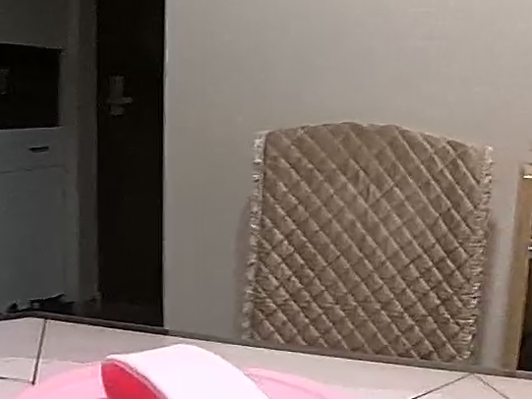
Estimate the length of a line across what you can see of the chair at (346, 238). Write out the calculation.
Actual span ~ 41.8 cm
Opposite edges: (248, 230), (488, 250)
Apparent span = sqrt((488 - 248)**2 + (250 - 230)**2) = 241 px
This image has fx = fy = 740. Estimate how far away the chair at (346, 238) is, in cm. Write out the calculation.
Distance from the camera = focal length * actual span / apparent span = 740 * 41.8 / 241 = 128.3 cm
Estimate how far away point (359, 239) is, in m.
1.23
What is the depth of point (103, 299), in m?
3.39
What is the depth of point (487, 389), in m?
0.56
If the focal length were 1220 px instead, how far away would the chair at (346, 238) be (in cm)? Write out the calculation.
Distance from the camera = focal length * actual span / apparent span = 1220 * 41.8 / 241 = 211.6 cm
